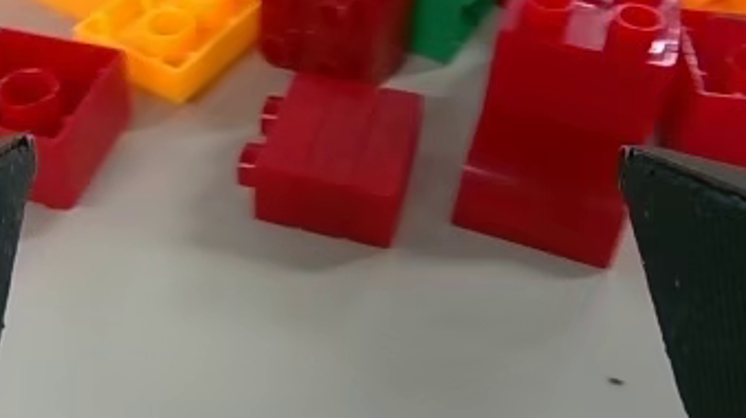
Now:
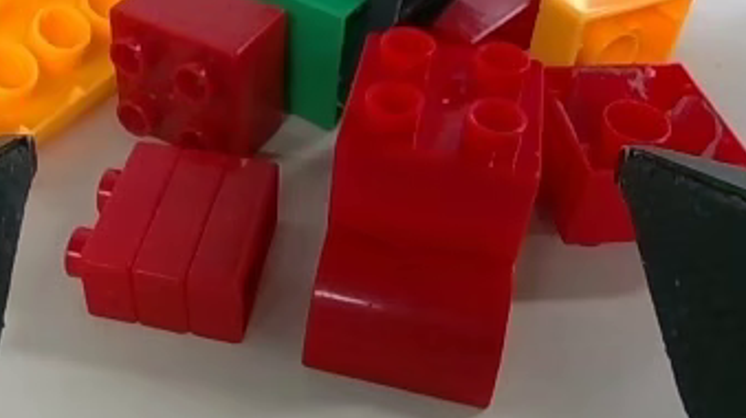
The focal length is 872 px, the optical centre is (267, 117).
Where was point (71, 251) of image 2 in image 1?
[244, 163]
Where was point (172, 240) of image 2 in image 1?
[334, 154]
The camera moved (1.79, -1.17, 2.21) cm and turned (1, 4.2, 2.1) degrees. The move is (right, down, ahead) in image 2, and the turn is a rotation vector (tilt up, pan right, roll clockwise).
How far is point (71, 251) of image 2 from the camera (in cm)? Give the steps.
In image 1: (244, 163)
Lens distortion: small
Without the rotation = (244, 163) rotated by (-1, -4.2, -2.1) degrees = (182, 181)
Disparity in x = 182 - 71 = 111 px
Pixels from centre = 182 - 267 = -85 px
Depth = (focal length · move right - pixels from centre · move ahead) / disparity = (872 · 1.79 - (-85) · 2.21) / 111 = (1560.88 - (-187.85)) / 111 = 1748.73 / 111 = 15.8 cm
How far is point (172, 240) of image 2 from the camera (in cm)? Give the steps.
In image 1: (334, 154)
Lens distortion: small
Without the rotation = (334, 154) rotated by (-1, -4.2, -2.1) degrees = (272, 168)
Disparity in x = 272 - 172 = 100 px
Pixels from centre = 272 - 267 = 5 px
Depth = (focal length · move right - pixels from centre · move ahead) / disparity = (872 · 1.79 - 5 · 2.21) / 100 = (1560.88 - 11.05) / 100 = 1549.83 / 100 = 15.5 cm
